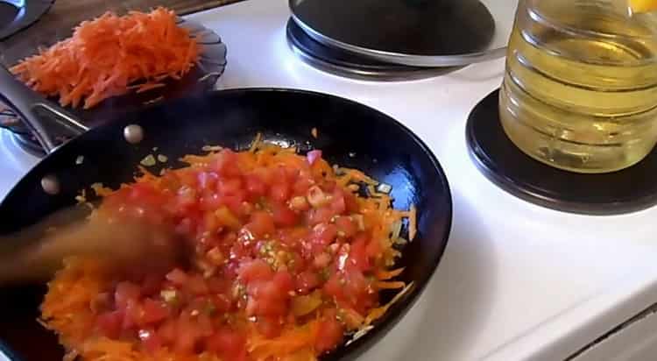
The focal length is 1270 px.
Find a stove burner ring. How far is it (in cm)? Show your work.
Location: (352, 62)
Endpoints: (287, 43), (461, 67)
Size in pixels = sqrt((461 - 287)^2 + (67 - 43)^2) = 176 px
Physical size: about 16.6 cm
Distance = focal length * physical size / size in pixels = 1270 * 16.6 / 176 = 119.8 cm
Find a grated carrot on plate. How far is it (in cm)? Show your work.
Location: (112, 58)
Endpoints: (21, 79), (193, 38)
Size in pixels = sqrt((193 - 21)^2 + (79 - 38)^2) = 177 px
Physical size: about 15.7 cm
Distance = focal length * physical size / size in pixels = 1270 * 15.7 / 177 = 112.6 cm
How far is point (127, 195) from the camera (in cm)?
102.6
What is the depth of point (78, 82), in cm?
111.5
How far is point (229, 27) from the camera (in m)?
1.296
